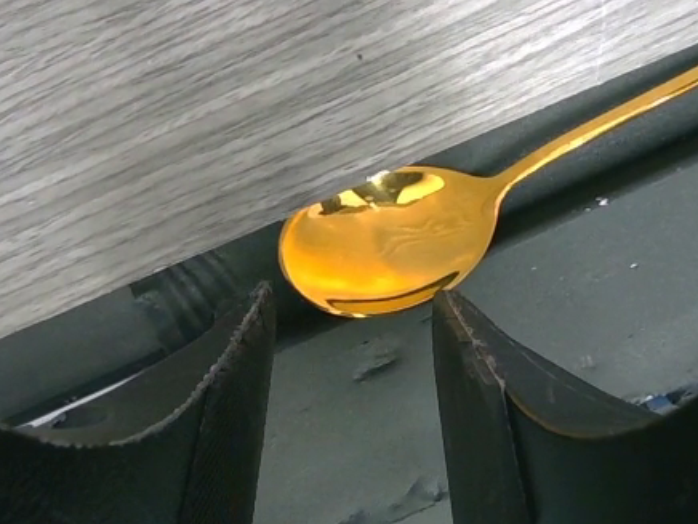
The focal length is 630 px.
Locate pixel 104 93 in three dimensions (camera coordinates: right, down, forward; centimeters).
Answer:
(-5.3, -3.7, 13.7)

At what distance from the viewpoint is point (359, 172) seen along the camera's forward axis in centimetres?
14.5

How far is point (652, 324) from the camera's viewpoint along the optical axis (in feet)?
0.528

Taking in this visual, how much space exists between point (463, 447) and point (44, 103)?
11.3 centimetres

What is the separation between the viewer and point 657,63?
0.464 ft

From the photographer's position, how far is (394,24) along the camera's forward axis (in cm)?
13.5

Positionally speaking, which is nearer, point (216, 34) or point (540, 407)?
point (540, 407)

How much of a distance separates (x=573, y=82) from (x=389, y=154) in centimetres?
4.6

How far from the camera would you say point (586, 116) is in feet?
0.479

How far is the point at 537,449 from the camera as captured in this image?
67 mm

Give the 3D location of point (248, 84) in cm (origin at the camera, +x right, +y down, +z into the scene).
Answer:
(-2.2, -3.9, 13.8)

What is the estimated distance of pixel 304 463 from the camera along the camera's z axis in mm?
169

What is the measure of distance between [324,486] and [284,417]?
0.023 m

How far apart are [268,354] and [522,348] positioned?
0.208 feet

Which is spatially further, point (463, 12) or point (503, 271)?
point (503, 271)

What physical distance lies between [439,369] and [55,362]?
0.317 feet

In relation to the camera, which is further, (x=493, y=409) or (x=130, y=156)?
(x=130, y=156)

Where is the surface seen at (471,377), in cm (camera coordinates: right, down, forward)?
(2.0, 1.8, 10.1)

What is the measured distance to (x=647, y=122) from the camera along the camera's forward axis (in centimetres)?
14.9

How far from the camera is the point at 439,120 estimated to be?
0.467ft

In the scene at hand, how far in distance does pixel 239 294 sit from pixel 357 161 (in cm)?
4.8

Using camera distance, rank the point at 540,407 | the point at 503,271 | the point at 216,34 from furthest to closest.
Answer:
the point at 503,271 → the point at 216,34 → the point at 540,407

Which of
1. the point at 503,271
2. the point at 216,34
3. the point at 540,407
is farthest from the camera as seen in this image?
the point at 503,271
